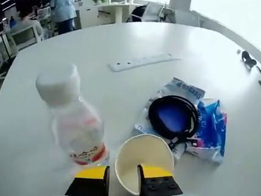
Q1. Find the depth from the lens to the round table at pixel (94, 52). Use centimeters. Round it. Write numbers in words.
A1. Forty-seven centimetres

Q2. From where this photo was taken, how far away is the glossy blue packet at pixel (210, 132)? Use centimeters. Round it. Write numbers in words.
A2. Twenty-two centimetres

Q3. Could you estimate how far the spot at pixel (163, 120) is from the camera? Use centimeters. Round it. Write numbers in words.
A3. Twenty-six centimetres

